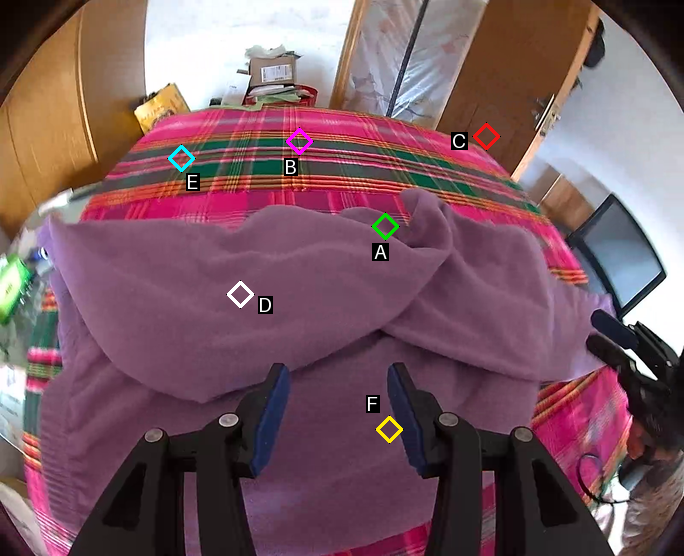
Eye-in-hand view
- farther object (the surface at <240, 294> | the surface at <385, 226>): the surface at <385, 226>
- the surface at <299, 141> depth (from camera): 320 mm
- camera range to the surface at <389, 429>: 132 mm
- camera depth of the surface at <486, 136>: 948 mm
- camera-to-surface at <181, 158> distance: 258 mm
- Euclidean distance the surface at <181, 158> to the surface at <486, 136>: 1309 mm
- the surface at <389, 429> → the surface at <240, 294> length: 117 mm
